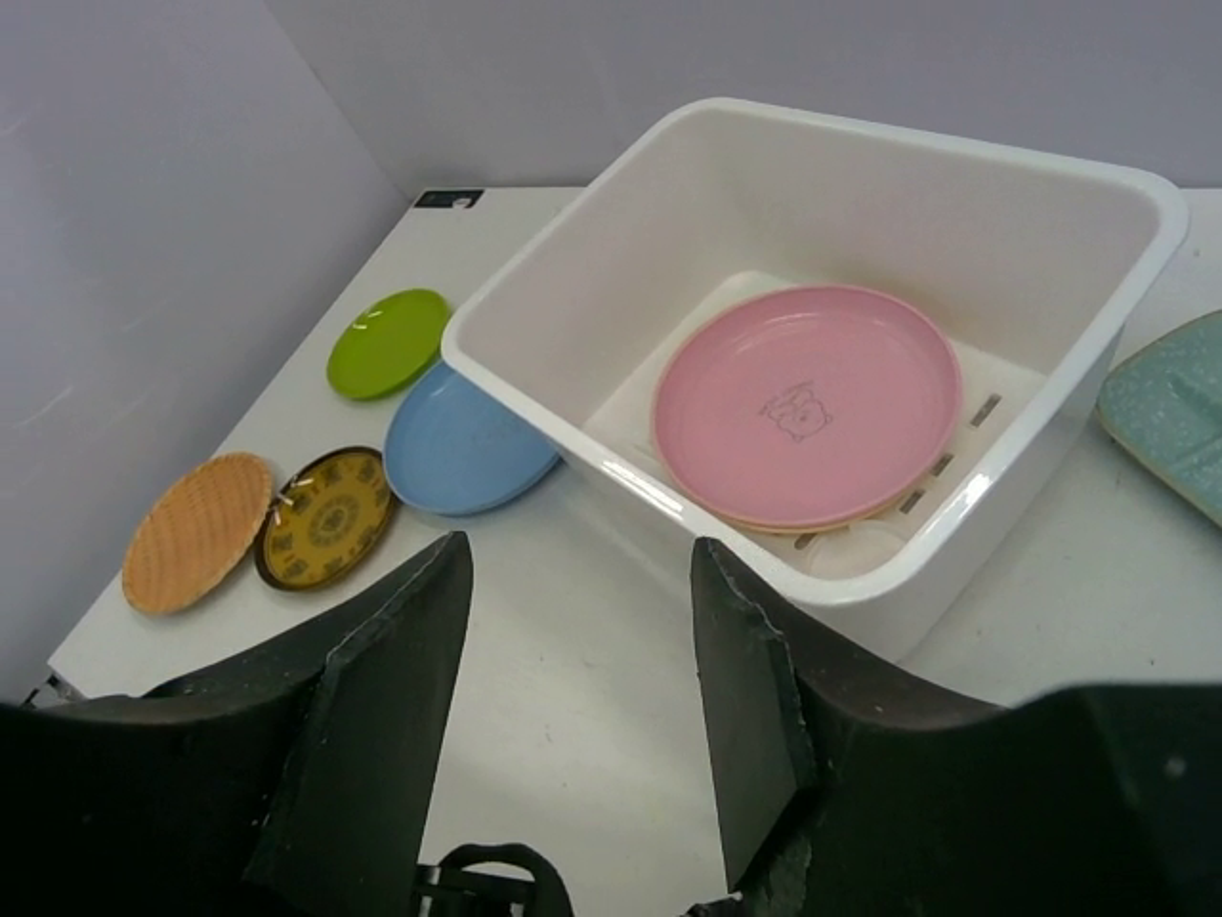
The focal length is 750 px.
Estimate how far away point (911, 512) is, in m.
0.458
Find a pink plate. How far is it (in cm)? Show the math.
Position in the image: (808, 405)
Edge pixels: (660, 456), (955, 358)
Size in the image = √((955 - 660)² + (456 - 358)²) = 311 px
Actual size ≈ 19.7 cm
Distance = focal length · actual size / size in the image = 750 · 19.7 / 311 = 47.5 cm
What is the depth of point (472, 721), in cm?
51.8
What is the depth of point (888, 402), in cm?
48.1
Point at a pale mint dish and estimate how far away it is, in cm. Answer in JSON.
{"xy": [1159, 400], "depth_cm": 44.9}
